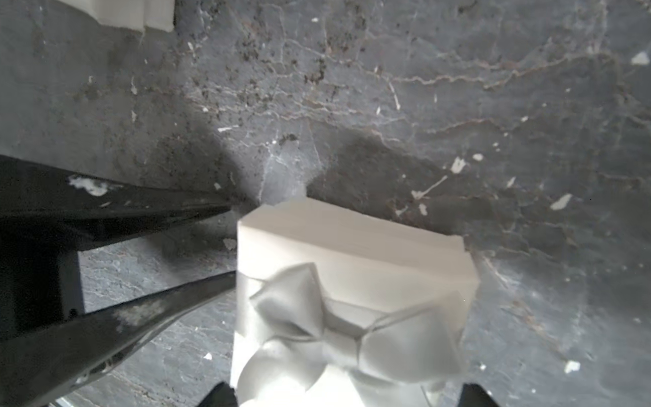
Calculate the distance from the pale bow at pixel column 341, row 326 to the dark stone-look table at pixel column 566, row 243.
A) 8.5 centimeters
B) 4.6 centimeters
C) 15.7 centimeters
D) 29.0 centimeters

A) 8.5 centimeters

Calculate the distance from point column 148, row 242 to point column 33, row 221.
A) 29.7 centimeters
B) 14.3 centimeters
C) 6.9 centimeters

C) 6.9 centimeters

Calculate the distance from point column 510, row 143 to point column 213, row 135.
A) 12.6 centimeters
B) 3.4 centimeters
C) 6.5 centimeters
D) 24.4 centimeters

A) 12.6 centimeters

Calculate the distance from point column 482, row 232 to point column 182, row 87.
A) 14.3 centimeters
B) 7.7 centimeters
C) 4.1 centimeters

A) 14.3 centimeters

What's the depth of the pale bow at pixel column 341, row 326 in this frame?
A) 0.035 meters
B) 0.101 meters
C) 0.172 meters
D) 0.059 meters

B) 0.101 meters

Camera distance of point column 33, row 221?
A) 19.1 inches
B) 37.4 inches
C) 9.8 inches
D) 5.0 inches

D) 5.0 inches

